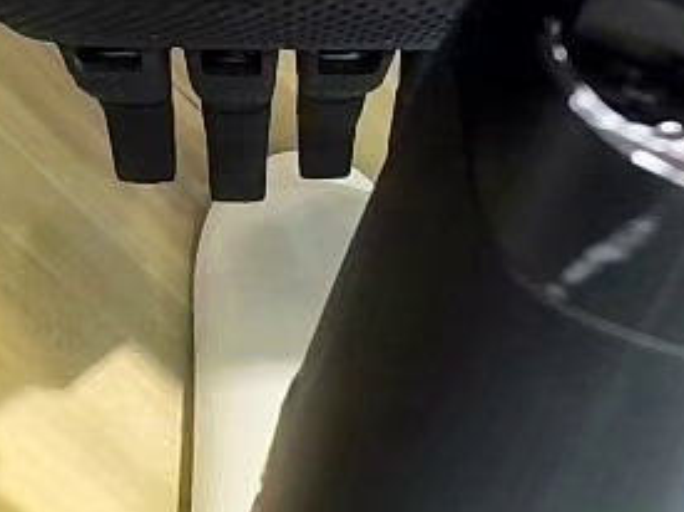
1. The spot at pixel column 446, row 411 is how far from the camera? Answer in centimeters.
Depth: 5.3 centimetres.
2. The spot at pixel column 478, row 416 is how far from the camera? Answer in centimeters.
Depth: 5.2 centimetres.
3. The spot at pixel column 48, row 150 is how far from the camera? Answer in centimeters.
Depth: 18.3 centimetres.
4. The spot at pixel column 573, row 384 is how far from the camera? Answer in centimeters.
Depth: 4.9 centimetres.
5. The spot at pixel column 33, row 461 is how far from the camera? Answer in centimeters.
Depth: 13.7 centimetres.
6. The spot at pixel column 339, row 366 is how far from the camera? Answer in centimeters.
Depth: 6.1 centimetres.
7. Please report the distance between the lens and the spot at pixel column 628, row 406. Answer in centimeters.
The spot at pixel column 628, row 406 sits about 4.9 centimetres away.
